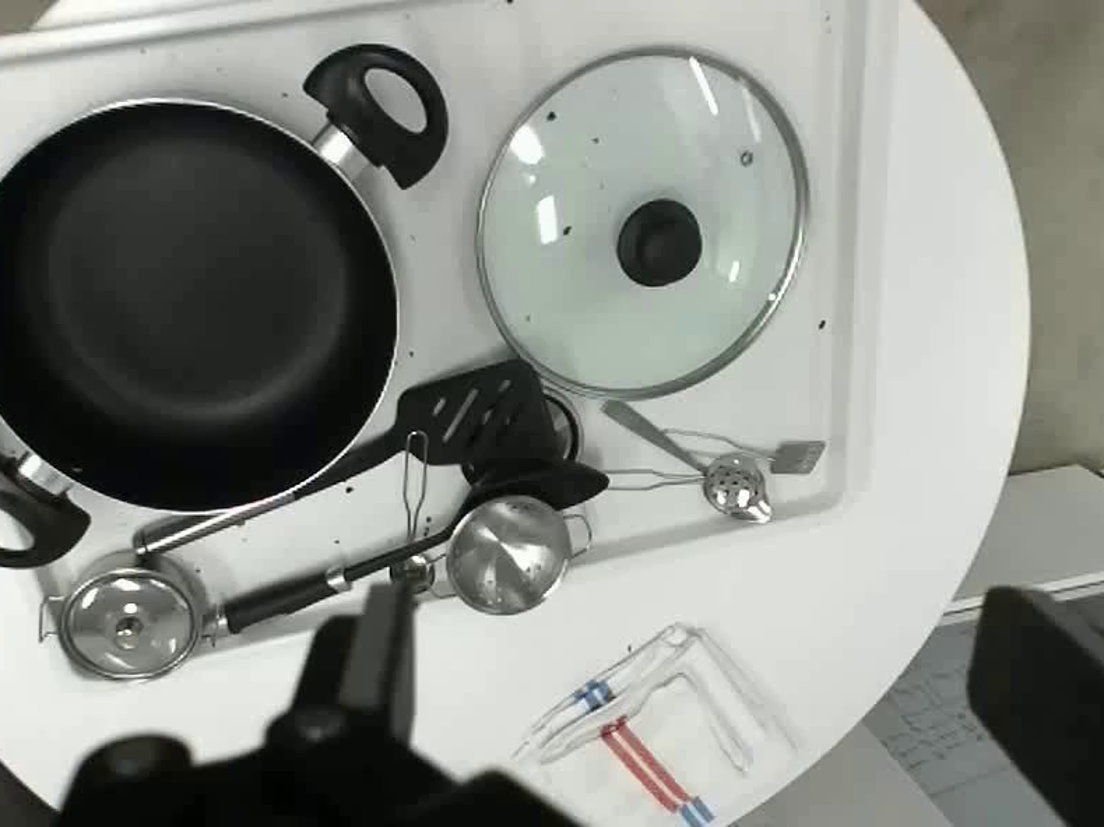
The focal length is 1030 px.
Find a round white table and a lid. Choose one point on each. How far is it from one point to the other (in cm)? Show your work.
Round white table: at (952, 308), depth ≈ 83.4 cm
Lid: at (590, 299), depth ≈ 76.2 cm
Offset in the image plane ≈ 30.1 cm
Depth offset = 83.4 - 76.2 = 7.2 cm
Straight-line distance = sqrt(offset in the image plane^2 + depth offset^2) = sqrt(30.1^2 + 7.2^2) = 30.9 cm
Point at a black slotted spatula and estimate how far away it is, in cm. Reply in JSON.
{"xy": [475, 414], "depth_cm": 75.9}
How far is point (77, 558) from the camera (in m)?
0.753
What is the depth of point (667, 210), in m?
0.717
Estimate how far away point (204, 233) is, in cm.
67.9
